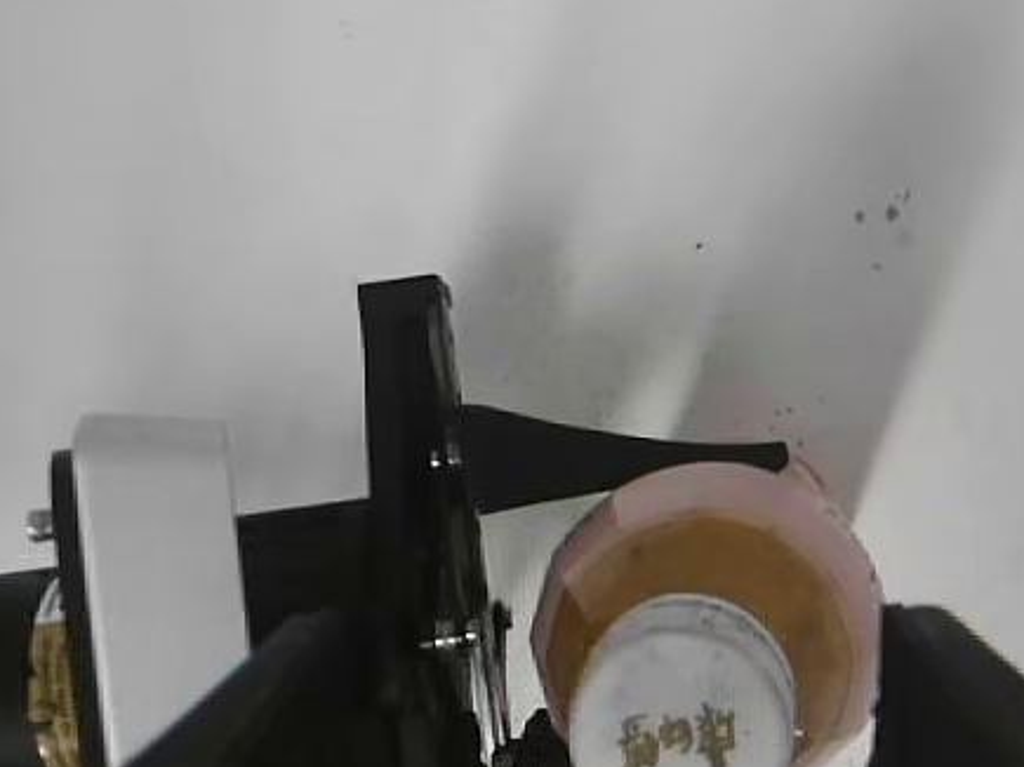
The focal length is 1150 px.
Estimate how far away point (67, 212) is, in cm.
39.3
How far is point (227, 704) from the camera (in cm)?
9.7
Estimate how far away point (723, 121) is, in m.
0.358
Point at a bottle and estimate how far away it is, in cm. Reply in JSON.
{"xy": [712, 603], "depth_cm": 16.4}
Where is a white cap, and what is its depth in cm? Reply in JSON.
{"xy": [686, 704], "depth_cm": 14.7}
